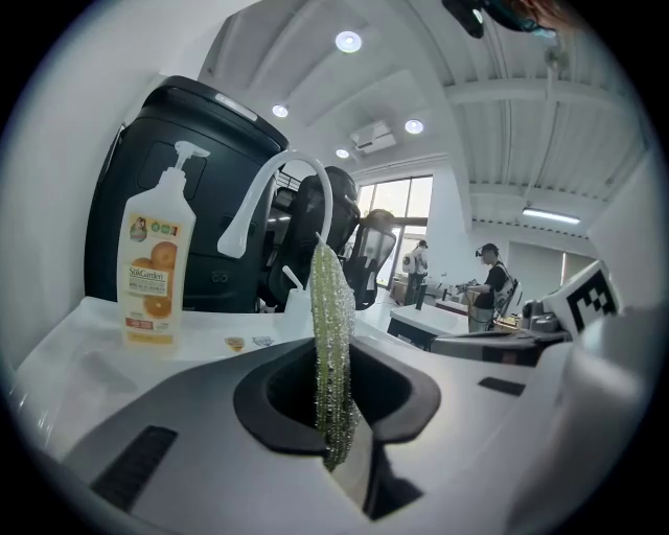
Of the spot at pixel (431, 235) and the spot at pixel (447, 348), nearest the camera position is the spot at pixel (447, 348).
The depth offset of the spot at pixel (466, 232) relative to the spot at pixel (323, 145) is -1.6 m.
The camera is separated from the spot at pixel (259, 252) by 0.5 m.
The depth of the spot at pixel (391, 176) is 5.3 m.
